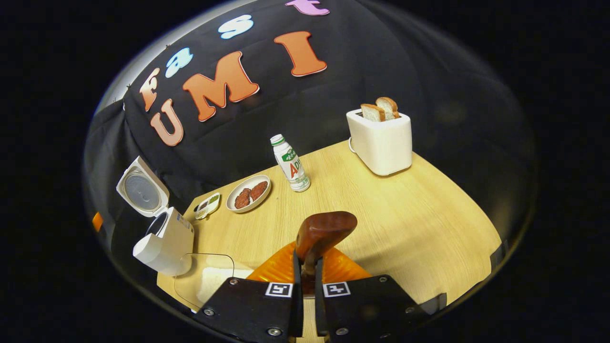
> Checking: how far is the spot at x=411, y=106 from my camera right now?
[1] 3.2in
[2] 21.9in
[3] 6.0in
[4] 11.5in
2
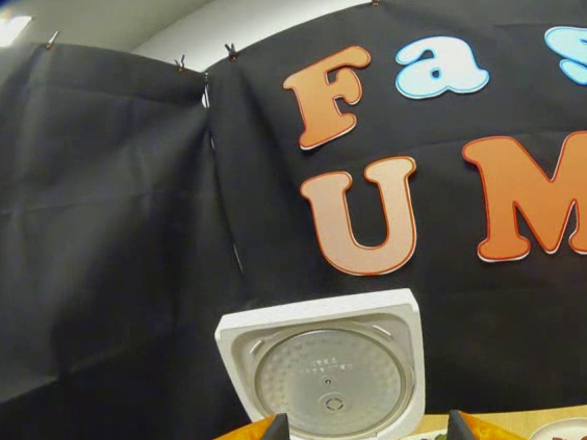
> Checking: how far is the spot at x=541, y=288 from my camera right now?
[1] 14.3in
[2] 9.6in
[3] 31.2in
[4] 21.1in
4
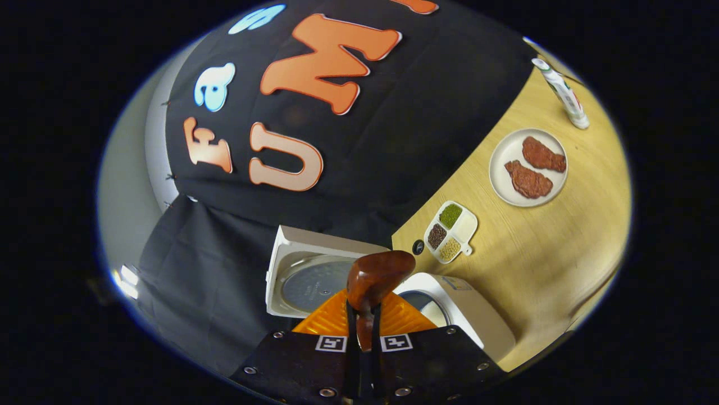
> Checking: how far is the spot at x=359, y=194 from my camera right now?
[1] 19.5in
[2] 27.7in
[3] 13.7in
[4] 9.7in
2
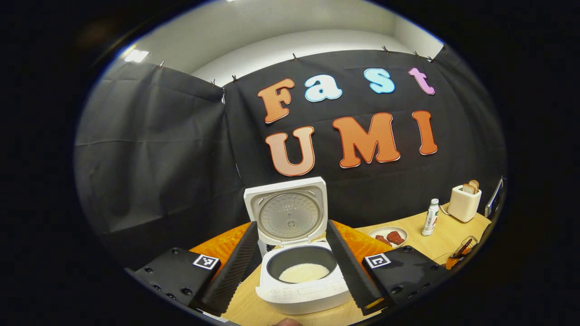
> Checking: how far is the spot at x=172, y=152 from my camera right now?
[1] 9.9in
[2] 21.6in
2
